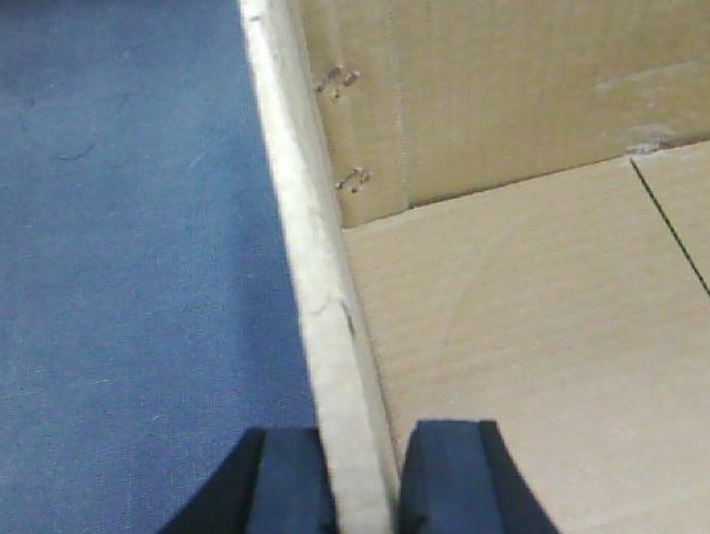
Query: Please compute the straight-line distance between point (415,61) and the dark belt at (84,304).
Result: 365mm
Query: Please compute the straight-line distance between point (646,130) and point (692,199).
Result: 37mm
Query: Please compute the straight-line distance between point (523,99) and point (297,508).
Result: 249mm
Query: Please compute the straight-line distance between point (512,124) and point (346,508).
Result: 252mm
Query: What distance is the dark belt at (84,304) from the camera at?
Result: 546mm
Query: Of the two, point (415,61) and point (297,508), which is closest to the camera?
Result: point (297,508)
